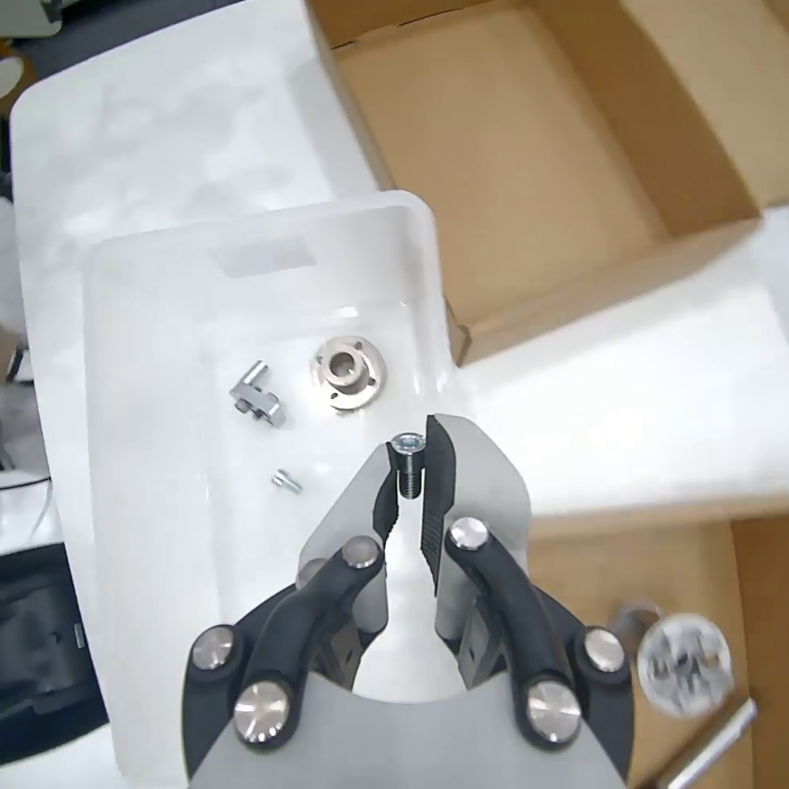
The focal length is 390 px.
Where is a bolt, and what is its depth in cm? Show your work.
Location: (409, 464)
Endpoints: (403, 433), (418, 495)
Apparent span = √((418 - 403)² + (495 - 433)²) = 64 px
Actual span ≈ 2.0 cm
Distance = focal length · actual span / apparent span = 390 · 2.0 / 64 = 12.2 cm
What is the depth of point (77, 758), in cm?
49.1
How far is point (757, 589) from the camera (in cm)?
25.2
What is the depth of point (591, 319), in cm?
30.4
